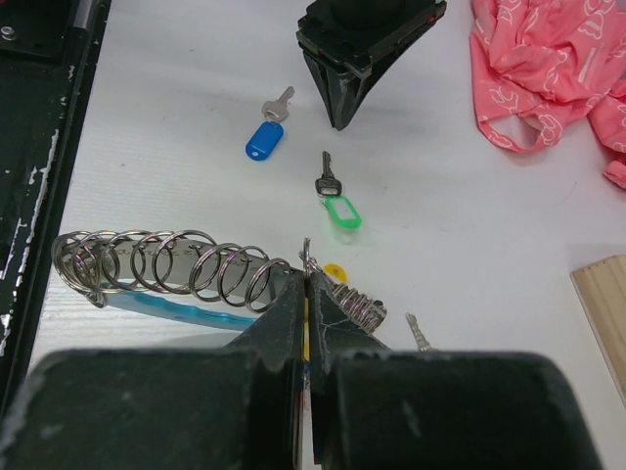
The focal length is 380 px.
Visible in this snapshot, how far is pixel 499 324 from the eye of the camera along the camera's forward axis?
0.346 meters

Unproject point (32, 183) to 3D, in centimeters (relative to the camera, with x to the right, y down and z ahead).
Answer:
(-19.9, -3.7, 26.8)

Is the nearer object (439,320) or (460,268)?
(439,320)

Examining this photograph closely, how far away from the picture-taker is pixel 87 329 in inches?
9.53

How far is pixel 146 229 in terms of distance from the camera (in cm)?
28.4

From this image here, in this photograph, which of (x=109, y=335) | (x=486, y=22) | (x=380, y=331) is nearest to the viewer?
(x=109, y=335)

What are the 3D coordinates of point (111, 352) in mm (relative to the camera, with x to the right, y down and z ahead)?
(-18, 10, 34)

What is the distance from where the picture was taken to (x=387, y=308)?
31.6cm

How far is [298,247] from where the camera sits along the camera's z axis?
0.316 metres

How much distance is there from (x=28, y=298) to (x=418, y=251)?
0.986ft

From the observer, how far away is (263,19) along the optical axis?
42.4cm

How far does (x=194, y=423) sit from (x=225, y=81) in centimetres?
38.2

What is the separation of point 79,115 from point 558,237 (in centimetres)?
48.9

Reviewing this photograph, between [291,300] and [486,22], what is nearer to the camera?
[291,300]

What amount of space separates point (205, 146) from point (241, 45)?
13.9cm

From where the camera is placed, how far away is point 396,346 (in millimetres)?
305

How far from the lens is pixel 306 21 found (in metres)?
0.292
